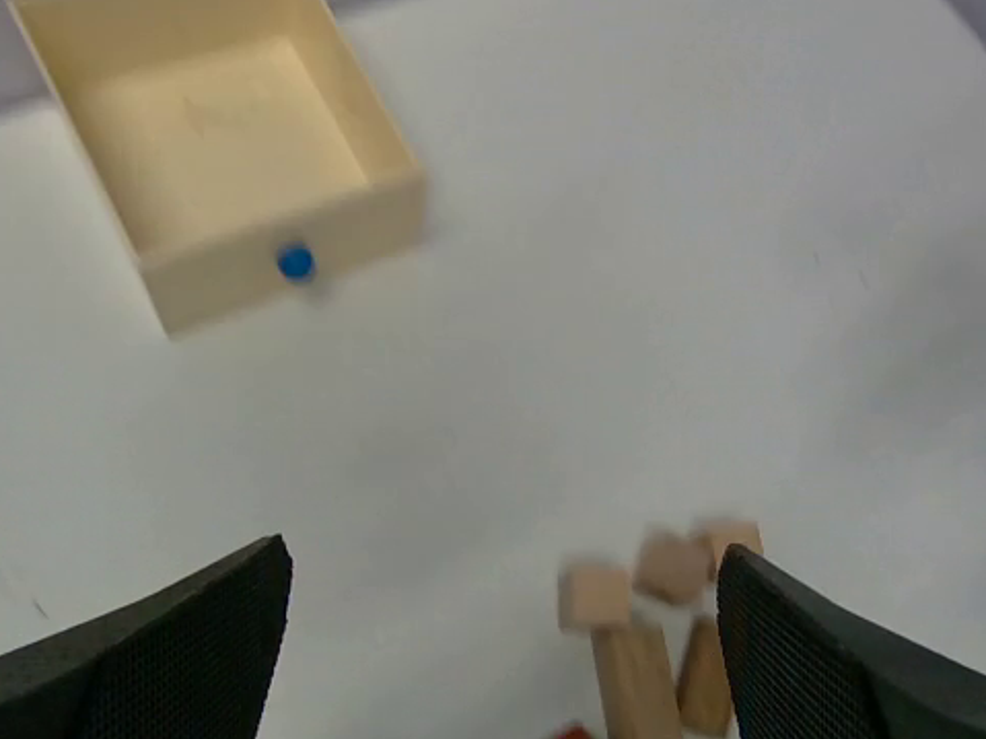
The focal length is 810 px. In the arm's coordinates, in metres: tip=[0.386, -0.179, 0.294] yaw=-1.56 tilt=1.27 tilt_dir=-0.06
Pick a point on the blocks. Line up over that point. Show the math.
Blocks: at (635, 682)
Spot straight below the gripper: (400, 696)
Gap right in the picture ~ 0.114 m
Gap up in the picture ~ 0.008 m
Picture right, in the arm's axes = (cos(yaw), sin(yaw)) = (cos(-1.56), sin(-1.56)) = (0.011, -1.000)
Picture up, in the arm's axes = (-sin(yaw), cos(yaw)) = (1.000, 0.011)
Move = gap right * picture right + gap up * picture up = 0.114 * (0.011, -1.000) + 0.008 * (1.000, 0.011) = (0.009, -0.114) m
Goal = tip + move = (0.386, -0.179) + (0.009, -0.114) = (0.395, -0.293) m
Length of the move = sqrt(0.009**2 + (-0.114)**2) = 0.114 m
Lined up already (within 0.02 m)? 0.114 >= 0.02, so no
